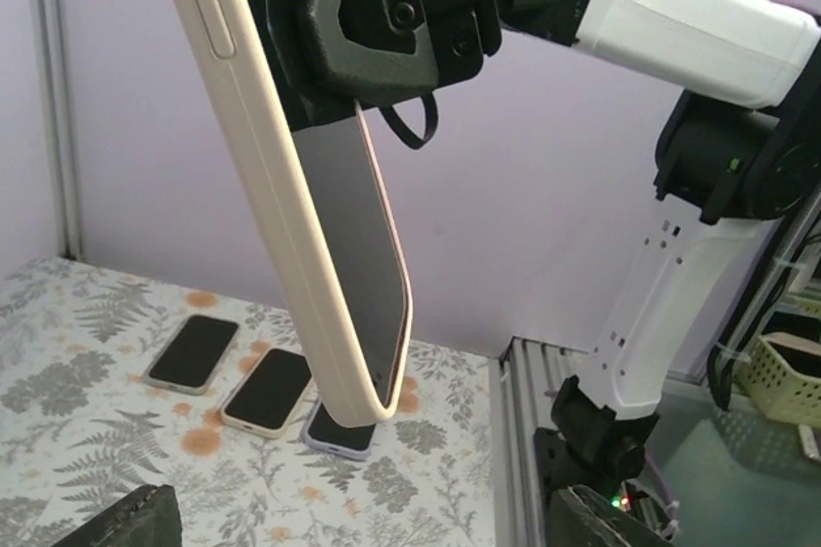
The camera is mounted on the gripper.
Operator: Could you tell me the width of the phone at [266, 398]? A rough figure will do.
Robot: 7 cm
